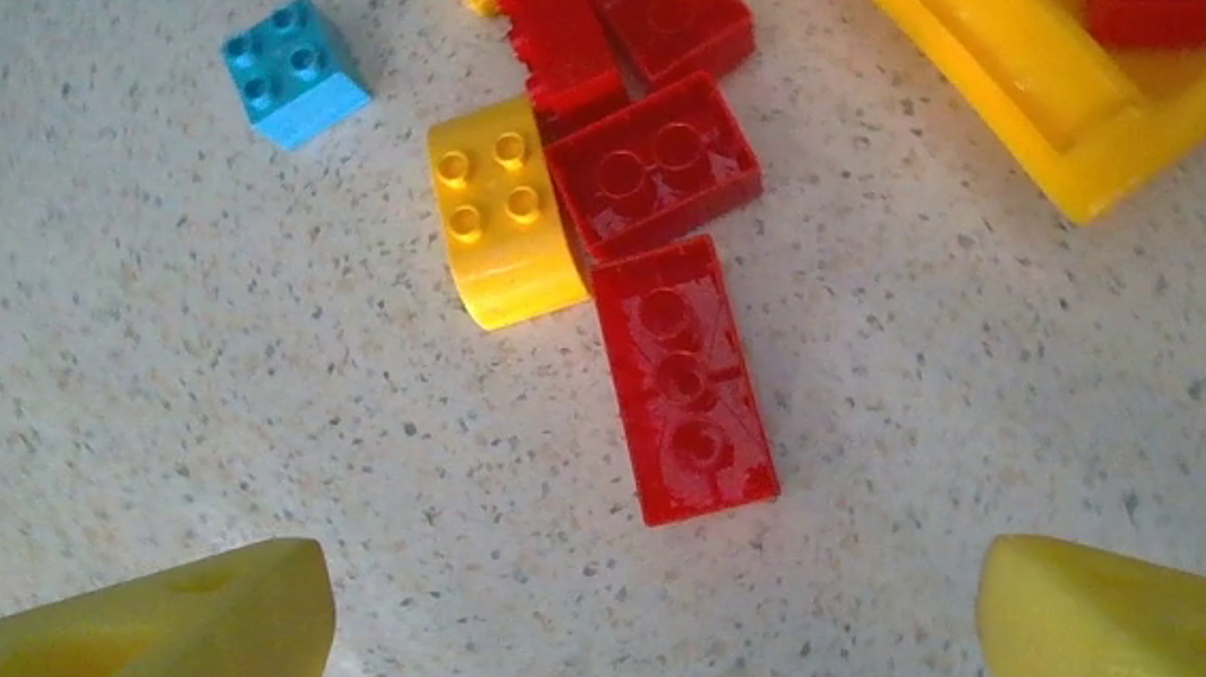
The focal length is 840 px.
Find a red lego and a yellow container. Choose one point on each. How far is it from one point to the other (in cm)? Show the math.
Red lego: pixel (684, 379), depth ≈ 19.7 cm
Yellow container: pixel (957, 5), depth ≈ 19.1 cm
Offset across the image ≈ 10.7 cm
Depth offset = 19.7 − 19.1 = 0.6 cm
Total distance = √(offset across the image² + depth offset²) = √(10.7² + 0.6²) = 10.7 cm
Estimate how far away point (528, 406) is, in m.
0.225
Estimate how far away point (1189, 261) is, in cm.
20.4
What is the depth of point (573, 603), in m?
0.211
